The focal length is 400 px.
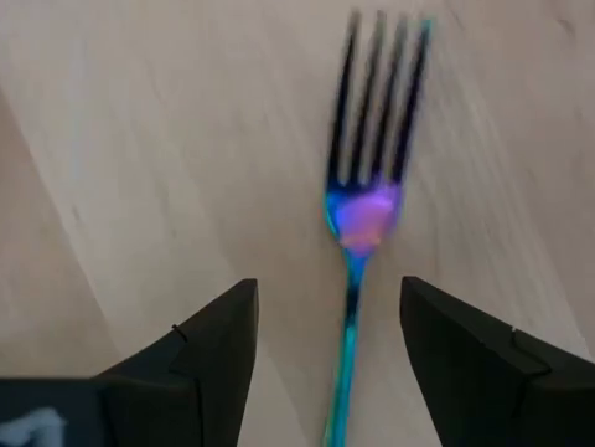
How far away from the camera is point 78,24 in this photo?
12.4cm

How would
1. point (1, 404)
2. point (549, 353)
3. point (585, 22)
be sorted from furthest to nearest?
point (585, 22) > point (549, 353) > point (1, 404)

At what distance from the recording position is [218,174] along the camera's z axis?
12.4cm

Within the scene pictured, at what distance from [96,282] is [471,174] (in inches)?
4.83

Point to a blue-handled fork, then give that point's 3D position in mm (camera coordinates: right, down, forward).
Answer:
(352, 224), at (16, 0, 119)

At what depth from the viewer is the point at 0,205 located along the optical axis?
128mm

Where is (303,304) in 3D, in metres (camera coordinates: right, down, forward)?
(0.002, 0.025, 0.125)

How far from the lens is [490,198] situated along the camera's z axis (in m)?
0.120

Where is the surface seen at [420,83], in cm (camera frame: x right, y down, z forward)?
(3.7, -4.2, 12.0)

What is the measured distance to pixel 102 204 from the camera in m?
0.126

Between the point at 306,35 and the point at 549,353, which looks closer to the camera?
the point at 549,353

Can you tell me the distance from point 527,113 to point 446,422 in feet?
0.297

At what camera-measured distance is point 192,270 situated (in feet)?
0.413

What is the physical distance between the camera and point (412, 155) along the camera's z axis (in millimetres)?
121

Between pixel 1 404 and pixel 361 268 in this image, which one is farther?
pixel 361 268

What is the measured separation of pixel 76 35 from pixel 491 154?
5.28 inches

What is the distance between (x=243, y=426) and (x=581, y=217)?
0.122 metres

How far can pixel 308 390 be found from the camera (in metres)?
0.126
